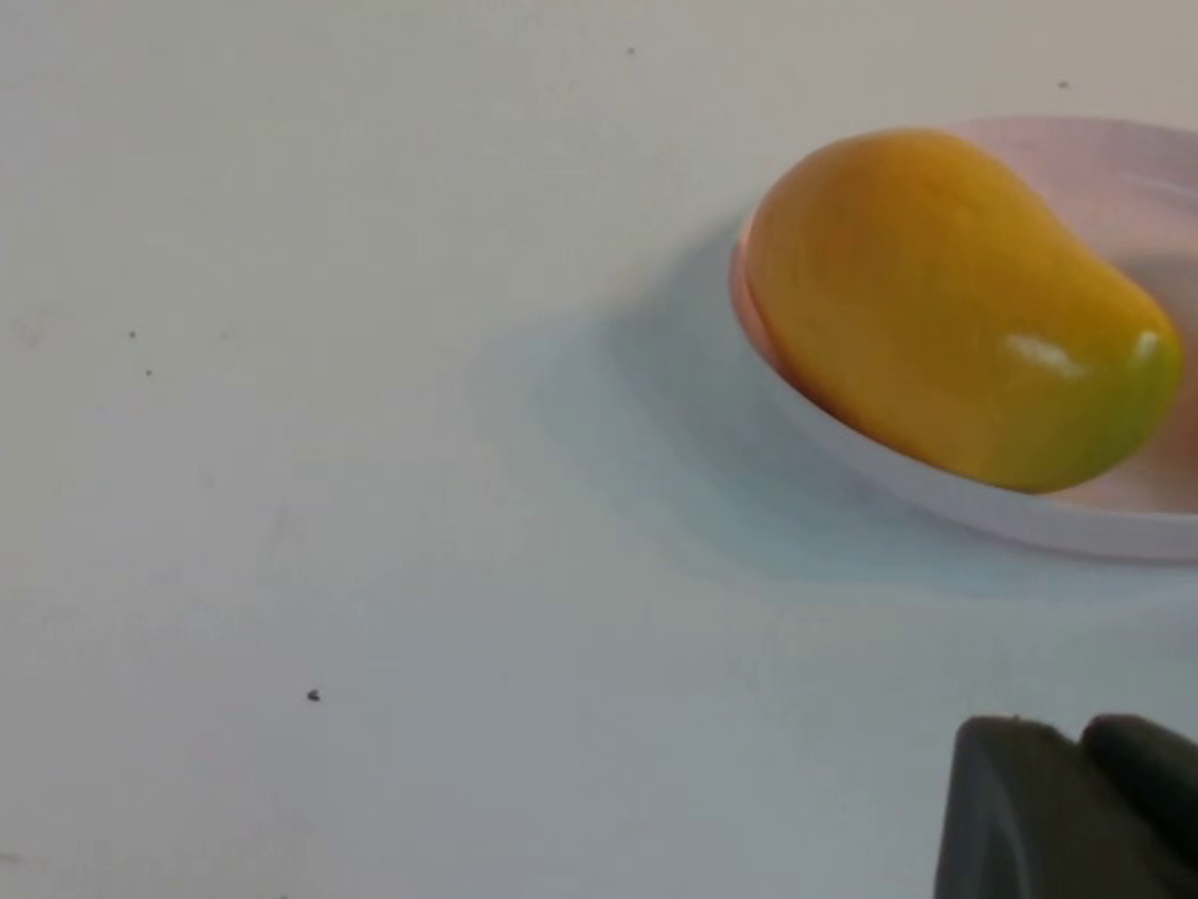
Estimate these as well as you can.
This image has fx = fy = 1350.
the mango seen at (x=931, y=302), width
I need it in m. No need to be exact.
0.06 metres
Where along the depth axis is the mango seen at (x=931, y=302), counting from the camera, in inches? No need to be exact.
11 inches
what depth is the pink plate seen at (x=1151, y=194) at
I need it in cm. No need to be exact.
40 centimetres
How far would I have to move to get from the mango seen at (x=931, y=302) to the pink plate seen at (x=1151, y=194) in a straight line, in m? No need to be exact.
0.16 metres
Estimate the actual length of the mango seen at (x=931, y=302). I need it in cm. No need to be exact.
10 centimetres
